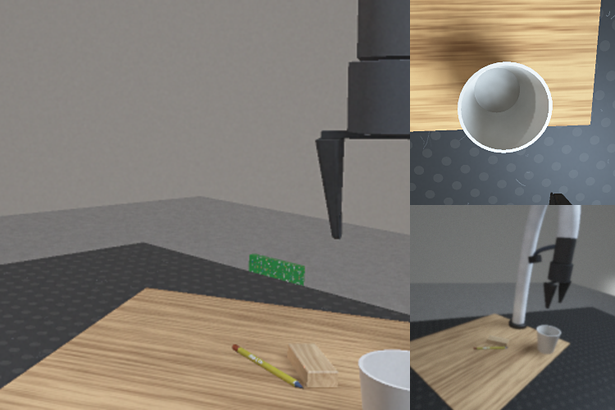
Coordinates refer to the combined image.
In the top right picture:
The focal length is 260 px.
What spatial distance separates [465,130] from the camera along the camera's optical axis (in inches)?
9.51

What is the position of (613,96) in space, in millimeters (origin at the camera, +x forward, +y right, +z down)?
(346, 124, -8)

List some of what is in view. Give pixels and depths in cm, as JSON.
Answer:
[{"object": "cup", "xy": [504, 107], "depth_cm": 32.1}]

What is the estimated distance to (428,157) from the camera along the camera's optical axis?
33.1cm

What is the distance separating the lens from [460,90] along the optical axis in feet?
1.021

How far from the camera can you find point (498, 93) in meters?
0.315

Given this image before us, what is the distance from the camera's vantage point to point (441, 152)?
0.332 m

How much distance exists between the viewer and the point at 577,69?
32.7 centimetres

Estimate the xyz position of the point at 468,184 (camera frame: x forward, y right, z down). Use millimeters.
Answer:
(350, -59, 110)

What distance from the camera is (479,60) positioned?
12.01 inches

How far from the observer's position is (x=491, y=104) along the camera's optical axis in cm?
31.8
